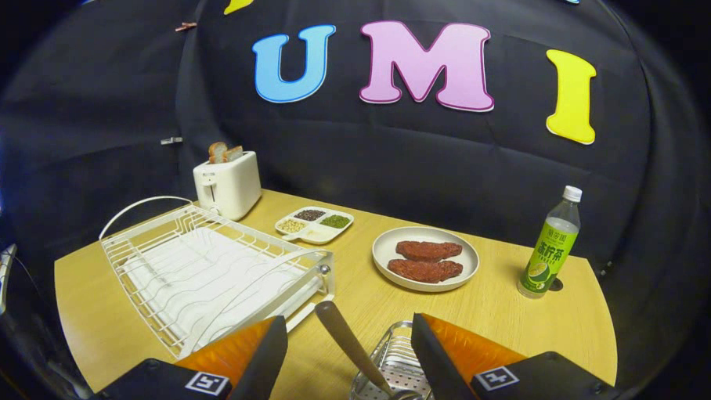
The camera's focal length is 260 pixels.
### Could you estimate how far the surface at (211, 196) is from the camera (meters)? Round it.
0.54 meters.

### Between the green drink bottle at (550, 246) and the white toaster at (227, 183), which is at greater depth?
The white toaster.

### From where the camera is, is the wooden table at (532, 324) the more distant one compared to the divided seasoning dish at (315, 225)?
No.

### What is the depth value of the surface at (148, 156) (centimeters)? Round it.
82 centimeters.

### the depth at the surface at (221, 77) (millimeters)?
787 millimeters.

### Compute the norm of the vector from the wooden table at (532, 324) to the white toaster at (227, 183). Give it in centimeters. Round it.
67 centimeters.

